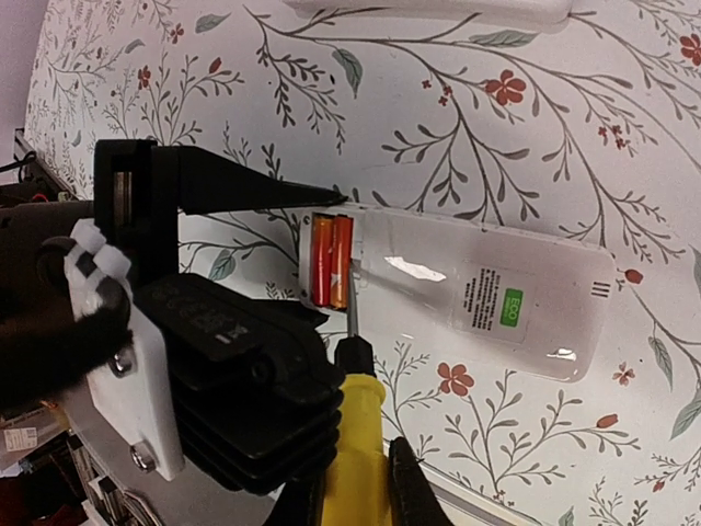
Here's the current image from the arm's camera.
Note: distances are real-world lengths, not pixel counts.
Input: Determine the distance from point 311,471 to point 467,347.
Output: 4.5 inches
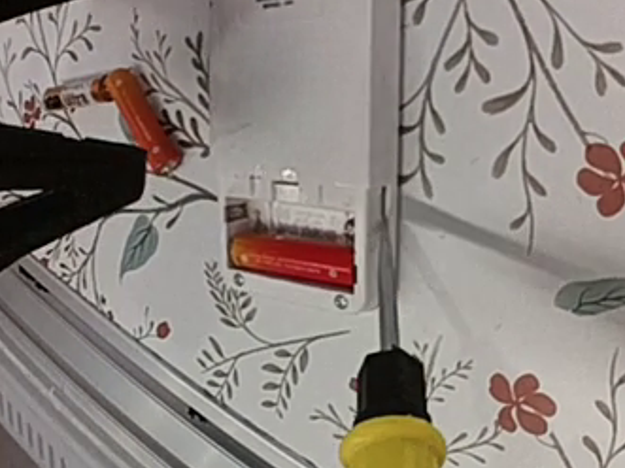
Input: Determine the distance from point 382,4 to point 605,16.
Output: 2.1 inches
